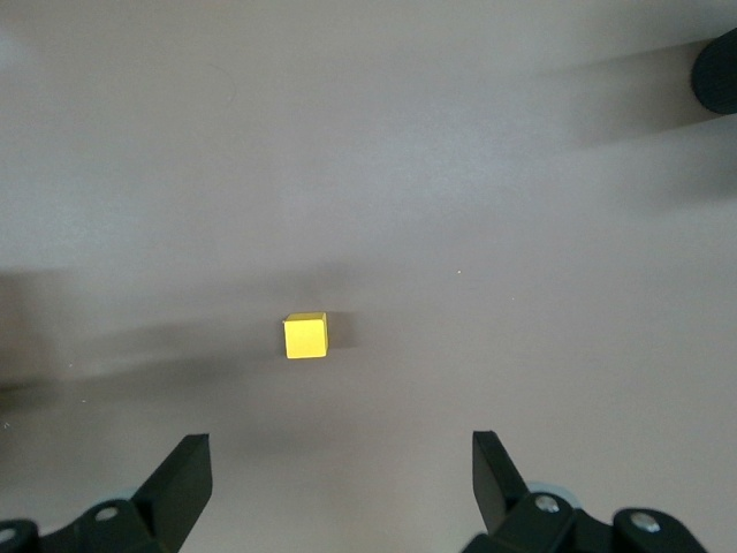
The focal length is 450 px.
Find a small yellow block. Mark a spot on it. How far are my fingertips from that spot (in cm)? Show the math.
Where the fingertips would meet: pixel (342, 440), depth ≈ 16.4 cm
Small yellow block: pixel (305, 328), depth ≈ 56.0 cm
Ahead = object depth - fingertip depth = 56.0 - 16.4 = 39.6 cm
Right of the fingertips ≈ -7.2 cm
Down from the fingertips ≈ 0.4 cm
Distance = √(ahead² + right² + down²) = √(39.6² + (-7.2)² + 0.4²) = 40.3 cm
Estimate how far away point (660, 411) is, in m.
0.619
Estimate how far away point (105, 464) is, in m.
0.648
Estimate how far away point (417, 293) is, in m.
0.600
